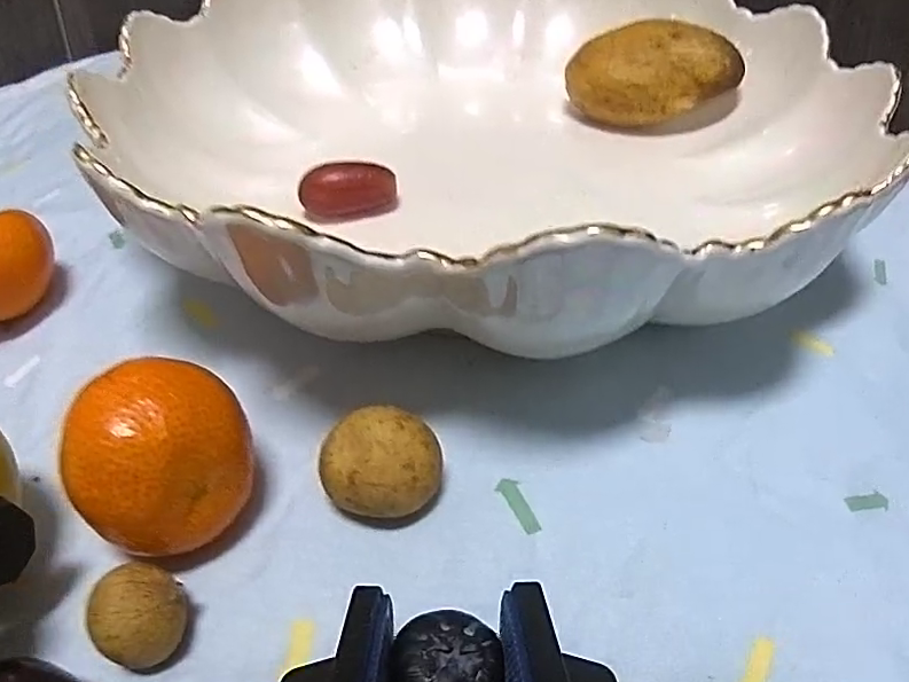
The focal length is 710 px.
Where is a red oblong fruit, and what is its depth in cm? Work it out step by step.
Location: (349, 190)
Endpoints: (299, 197), (395, 185)
Size in the image = √((395 − 299)² + (197 − 185)²) = 97 px
Real size ≈ 3.3 cm
Distance from the camera = focal length × real size ÷ size in the image = 710 × 3.3 ÷ 97 = 24.2 cm
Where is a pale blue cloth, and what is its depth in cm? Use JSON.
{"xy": [778, 549], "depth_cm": 15.1}
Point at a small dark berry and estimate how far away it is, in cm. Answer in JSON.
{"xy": [448, 669], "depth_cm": 11.3}
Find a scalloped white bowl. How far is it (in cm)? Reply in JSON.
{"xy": [549, 308], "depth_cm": 13.6}
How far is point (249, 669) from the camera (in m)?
0.138
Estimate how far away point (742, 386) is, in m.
0.186
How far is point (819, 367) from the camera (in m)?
0.190
